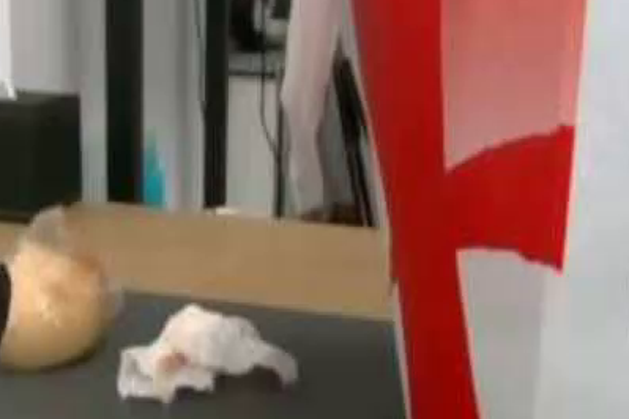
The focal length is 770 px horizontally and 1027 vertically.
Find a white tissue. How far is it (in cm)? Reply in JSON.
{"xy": [200, 342], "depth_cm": 50.8}
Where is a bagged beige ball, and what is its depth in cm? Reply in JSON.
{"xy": [63, 303], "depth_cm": 50.5}
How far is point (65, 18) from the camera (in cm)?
112.7
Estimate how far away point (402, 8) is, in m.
0.251
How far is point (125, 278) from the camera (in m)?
0.701
